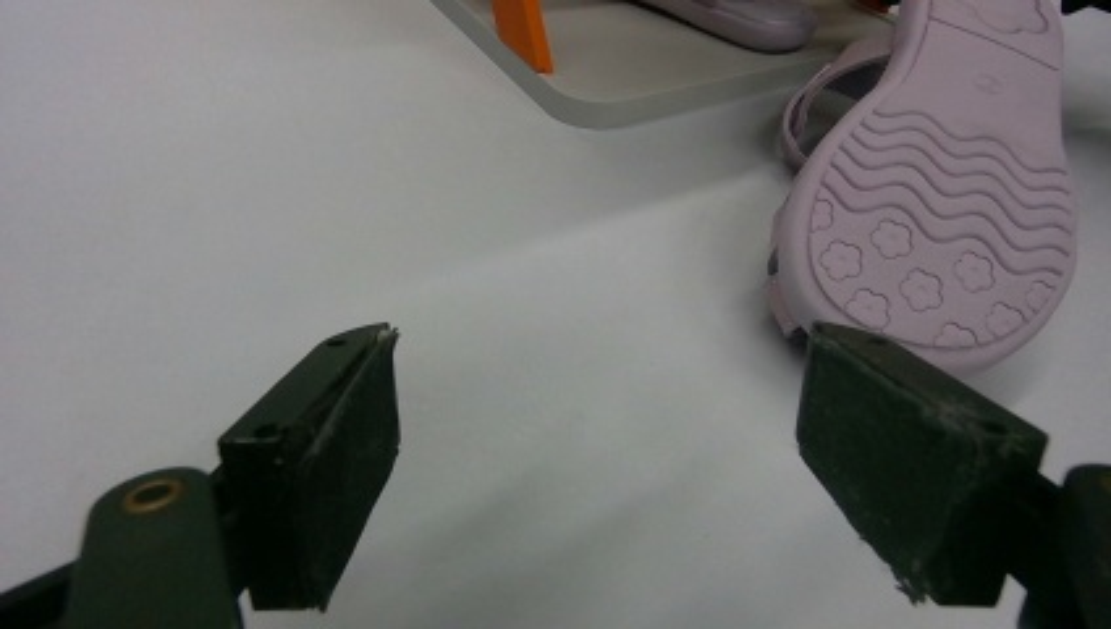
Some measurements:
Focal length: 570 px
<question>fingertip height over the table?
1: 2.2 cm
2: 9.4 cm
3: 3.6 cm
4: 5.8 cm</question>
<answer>3</answer>
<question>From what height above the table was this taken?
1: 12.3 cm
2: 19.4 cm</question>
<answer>1</answer>
